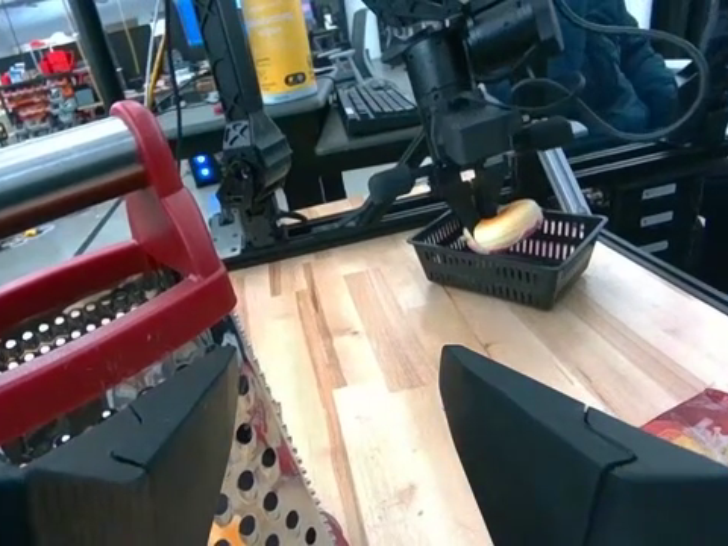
Horizontal alignment with the black basket at (524, 275) requires moving which way, left or right? Answer in a sentence. -> Compared with the jaws, the black basket at (524, 275) is off to the right.
How far ahead of your fingertips is the black basket at (524, 275), counting only the way the gripper faces? Roughly is fine. Answer in a sentence. -> The remaining forward travel before the fingers are even with the black basket at (524, 275) is 309 millimeters.
